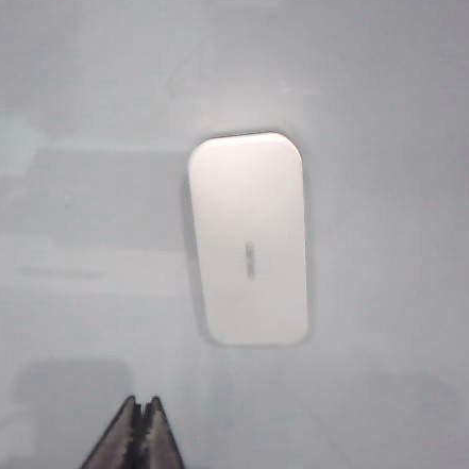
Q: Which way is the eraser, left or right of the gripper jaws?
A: To bring the tool in line with the eraser, nudge it right.
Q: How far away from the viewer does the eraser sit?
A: Judging by eye, the eraser is 0.289m from the camera.
